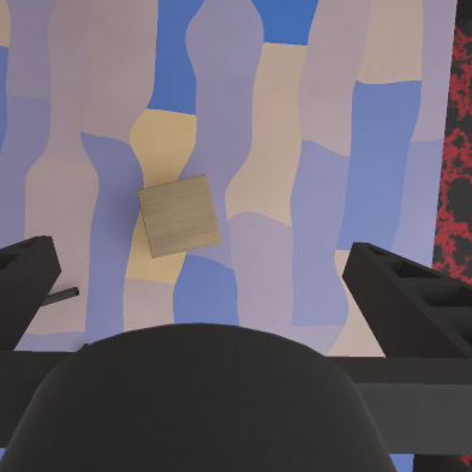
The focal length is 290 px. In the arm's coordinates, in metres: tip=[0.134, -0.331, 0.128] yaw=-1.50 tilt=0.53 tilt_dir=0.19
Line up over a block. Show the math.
Block: pixel (179, 216)
Spot straight below the gripper: (213, 245)
Offset right in the picture ≈ -0.019 m
Offset up in the picture ≈ 0.018 m
Picture right, in the arm's axes = (cos(yaw), sin(yaw)) = (cos(-1.50), sin(-1.50)) = (0.071, -0.997)
Picture up, in the arm's axes = (-sin(yaw), cos(yaw)) = (0.997, 0.071)
Move = offset right × picture right + offset up × picture up = -0.019 × (0.071, -0.997) + 0.018 × (0.997, 0.071) = (0.017, 0.020) m
Goal = tip + move = (0.134, -0.331) + (0.017, 0.020) = (0.151, -0.311) m
Length of the move = √(0.017² + 0.020²) = 0.026 m
Already lined up (within 0.02 m)? 0.026 ≥ 0.02, so no
